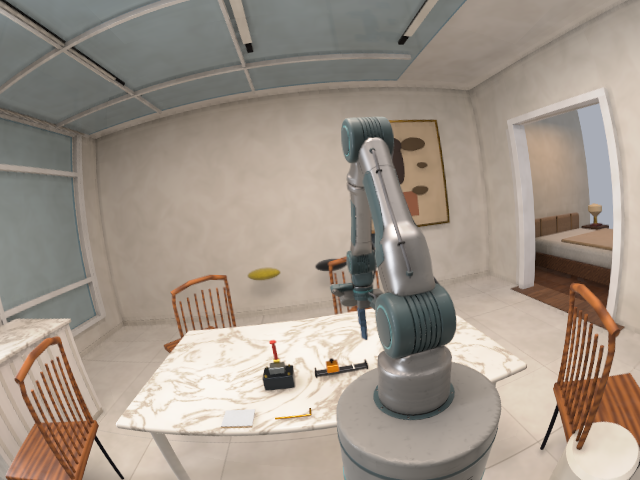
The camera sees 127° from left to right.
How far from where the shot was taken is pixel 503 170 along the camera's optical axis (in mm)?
3444

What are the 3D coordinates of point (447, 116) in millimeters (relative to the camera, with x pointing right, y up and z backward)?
(1918, 1858, -3798)

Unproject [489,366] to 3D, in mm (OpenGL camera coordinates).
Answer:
(652, -486, -909)

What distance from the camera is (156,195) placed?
3.60 m

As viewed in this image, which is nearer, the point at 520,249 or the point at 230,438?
the point at 230,438

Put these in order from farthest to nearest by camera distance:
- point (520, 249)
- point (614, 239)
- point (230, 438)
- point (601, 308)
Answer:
point (520, 249)
point (614, 239)
point (230, 438)
point (601, 308)

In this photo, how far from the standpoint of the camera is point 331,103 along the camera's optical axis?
11.993ft

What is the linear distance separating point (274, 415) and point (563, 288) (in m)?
3.97

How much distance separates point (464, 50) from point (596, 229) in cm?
416.7

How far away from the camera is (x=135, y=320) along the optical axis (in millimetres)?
3760

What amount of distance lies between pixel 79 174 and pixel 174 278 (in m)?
2.07

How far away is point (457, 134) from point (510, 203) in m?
1.30

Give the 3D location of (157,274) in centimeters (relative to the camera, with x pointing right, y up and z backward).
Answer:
(-235.2, -49.9, -372.2)

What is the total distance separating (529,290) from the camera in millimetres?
3121

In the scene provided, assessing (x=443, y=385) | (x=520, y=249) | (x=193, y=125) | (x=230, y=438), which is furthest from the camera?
(x=193, y=125)

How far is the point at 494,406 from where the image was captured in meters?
0.42

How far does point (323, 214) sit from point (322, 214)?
1.3 centimetres

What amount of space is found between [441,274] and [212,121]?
3.96m

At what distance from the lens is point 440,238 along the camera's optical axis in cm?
399.6

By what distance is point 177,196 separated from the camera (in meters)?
3.63

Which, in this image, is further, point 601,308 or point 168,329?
point 168,329

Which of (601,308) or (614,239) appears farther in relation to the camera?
(614,239)

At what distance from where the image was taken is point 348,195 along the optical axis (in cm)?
381.8
